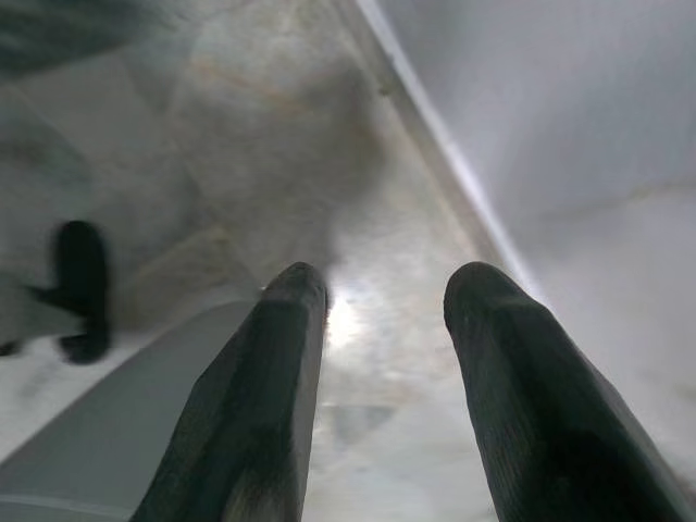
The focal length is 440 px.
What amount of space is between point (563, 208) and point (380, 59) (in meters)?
0.310

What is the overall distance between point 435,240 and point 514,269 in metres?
0.113

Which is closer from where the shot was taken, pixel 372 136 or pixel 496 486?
pixel 496 486

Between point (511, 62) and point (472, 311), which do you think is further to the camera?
point (511, 62)

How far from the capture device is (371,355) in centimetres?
62.3

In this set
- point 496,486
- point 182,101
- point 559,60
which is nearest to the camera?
point 496,486

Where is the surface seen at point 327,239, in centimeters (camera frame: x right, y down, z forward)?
(-2.7, -2.1, 61.0)

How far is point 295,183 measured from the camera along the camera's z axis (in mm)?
603

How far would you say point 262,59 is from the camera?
1.943 feet

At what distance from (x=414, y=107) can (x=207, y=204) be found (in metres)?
0.306

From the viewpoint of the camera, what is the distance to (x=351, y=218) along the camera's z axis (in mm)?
609

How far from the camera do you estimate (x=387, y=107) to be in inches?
23.58

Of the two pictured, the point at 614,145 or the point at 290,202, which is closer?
the point at 614,145

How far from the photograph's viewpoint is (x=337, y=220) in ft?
1.996

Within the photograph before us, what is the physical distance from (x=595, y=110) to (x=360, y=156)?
33.6 centimetres

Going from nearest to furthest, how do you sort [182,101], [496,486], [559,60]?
[496,486], [559,60], [182,101]

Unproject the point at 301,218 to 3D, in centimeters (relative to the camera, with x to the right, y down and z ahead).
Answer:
(-6.2, -5.1, 60.7)

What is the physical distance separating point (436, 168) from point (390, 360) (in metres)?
0.274

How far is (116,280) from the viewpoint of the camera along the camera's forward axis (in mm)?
611

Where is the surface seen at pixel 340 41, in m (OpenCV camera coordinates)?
(-0.009, -0.286, 0.593)

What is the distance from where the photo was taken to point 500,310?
0.074 m

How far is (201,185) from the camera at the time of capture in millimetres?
602

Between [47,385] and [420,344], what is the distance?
52.7cm
